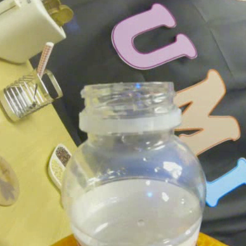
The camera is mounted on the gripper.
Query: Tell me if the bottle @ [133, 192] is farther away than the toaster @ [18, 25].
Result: No.
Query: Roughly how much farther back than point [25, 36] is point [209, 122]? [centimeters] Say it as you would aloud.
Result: Forty-one centimetres.
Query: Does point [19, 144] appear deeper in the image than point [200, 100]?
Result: No.
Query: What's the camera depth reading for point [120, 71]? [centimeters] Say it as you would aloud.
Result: Seventy-six centimetres.
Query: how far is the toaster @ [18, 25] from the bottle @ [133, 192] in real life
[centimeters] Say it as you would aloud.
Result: Forty-two centimetres.
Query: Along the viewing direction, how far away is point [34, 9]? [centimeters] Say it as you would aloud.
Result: Thirty-one centimetres.
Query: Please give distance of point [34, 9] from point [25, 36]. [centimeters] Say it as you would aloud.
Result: Eight centimetres.
